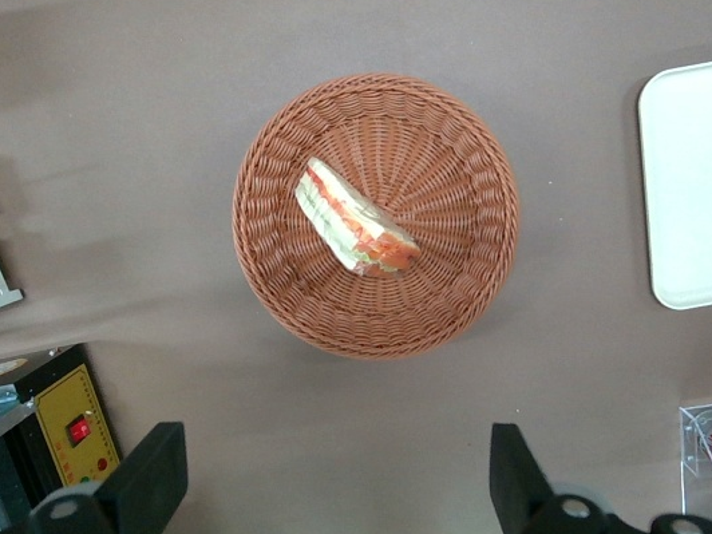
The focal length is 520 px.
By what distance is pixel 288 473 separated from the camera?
0.659 m

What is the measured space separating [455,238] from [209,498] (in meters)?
0.455

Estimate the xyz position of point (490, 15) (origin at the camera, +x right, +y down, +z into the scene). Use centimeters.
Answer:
(14.1, -26.4, 53.4)

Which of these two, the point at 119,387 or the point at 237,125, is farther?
the point at 119,387

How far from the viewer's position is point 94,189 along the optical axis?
1.965ft

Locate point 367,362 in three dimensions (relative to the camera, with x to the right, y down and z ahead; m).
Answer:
(0.014, 0.114, 0.622)

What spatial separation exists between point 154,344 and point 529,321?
447mm

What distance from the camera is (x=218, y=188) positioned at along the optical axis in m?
0.590

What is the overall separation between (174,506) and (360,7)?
52.6 cm

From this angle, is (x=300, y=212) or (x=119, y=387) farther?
(x=119, y=387)

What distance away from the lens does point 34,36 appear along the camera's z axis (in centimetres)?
56.9

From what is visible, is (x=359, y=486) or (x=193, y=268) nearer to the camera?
(x=193, y=268)

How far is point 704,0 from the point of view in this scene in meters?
0.517

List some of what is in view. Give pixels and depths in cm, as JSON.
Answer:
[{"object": "basket", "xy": [478, 272], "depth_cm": 55.5}, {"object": "sandwich", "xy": [355, 220], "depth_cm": 47.7}]

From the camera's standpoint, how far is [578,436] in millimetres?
625

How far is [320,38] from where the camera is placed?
550mm

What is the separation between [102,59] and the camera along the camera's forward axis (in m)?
0.569

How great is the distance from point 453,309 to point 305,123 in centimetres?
25.0
